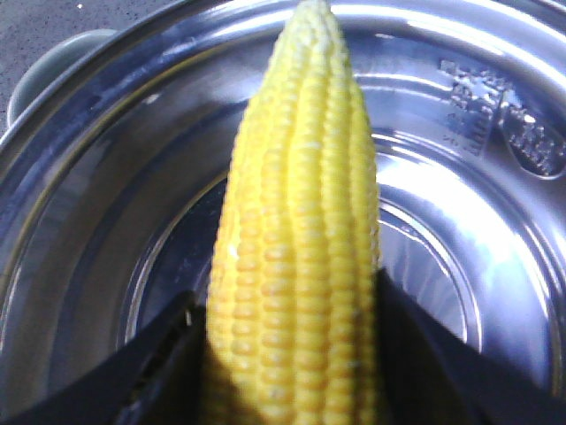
Operator: How many centimetres is the corn from the camera along each axis? The axes are x right, y down, z forward; give signed x, y, z.
Robot: [0.2, 3.1, 8.9]
